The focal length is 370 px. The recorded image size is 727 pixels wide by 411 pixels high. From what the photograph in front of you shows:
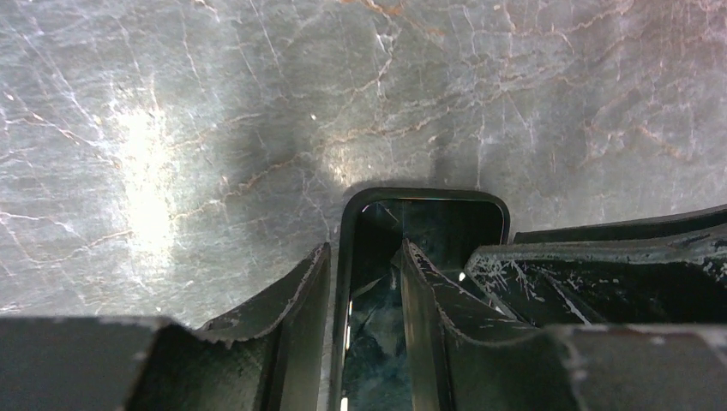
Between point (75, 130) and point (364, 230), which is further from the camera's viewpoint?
point (364, 230)

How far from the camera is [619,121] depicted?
184 mm

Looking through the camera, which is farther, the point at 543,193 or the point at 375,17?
the point at 543,193

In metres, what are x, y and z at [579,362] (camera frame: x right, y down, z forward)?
(0.018, 0.013, 0.032)

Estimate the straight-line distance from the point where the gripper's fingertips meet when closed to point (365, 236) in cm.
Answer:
0.7

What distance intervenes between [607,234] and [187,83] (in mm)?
161

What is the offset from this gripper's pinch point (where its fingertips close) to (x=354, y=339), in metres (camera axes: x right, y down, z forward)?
(-0.005, 0.040, 0.012)

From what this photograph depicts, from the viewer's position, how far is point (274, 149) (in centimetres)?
13.6

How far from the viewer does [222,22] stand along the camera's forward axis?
120 mm

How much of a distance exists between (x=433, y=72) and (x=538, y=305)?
9.7 cm

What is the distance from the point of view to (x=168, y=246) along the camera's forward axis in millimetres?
133

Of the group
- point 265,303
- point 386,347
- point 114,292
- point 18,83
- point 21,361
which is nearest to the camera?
point 21,361

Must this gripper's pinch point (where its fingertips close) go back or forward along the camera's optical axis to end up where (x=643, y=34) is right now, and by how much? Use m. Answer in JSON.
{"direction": "forward", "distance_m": 0.026}

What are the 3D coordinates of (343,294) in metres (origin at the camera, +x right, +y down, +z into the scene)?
(-0.011, 0.037, 0.156)

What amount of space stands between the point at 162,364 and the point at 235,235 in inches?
4.42

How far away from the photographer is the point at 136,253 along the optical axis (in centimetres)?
13.0

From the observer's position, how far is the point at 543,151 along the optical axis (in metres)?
0.174

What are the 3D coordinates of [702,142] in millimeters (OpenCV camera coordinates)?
(188, -36, 207)

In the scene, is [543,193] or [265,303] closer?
[265,303]

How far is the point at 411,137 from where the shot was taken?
152 mm

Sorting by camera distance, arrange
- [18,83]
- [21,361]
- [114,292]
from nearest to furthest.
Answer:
[21,361]
[18,83]
[114,292]

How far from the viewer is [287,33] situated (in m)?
0.127

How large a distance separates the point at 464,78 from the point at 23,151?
0.155 metres

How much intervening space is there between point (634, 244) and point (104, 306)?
0.175 metres

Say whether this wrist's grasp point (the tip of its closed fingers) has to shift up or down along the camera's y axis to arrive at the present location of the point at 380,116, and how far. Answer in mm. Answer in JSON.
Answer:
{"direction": "up", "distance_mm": 54}

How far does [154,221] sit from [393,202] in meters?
0.089

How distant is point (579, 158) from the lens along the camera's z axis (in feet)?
0.598
